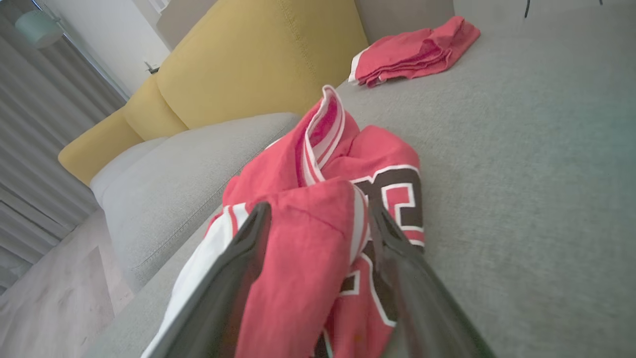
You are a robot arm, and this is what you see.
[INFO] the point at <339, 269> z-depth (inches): 4
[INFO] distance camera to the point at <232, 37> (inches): 28
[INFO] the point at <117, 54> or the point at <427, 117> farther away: point at <117, 54>
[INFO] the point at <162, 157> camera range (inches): 36
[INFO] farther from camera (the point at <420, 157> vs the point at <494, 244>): point at <420, 157>
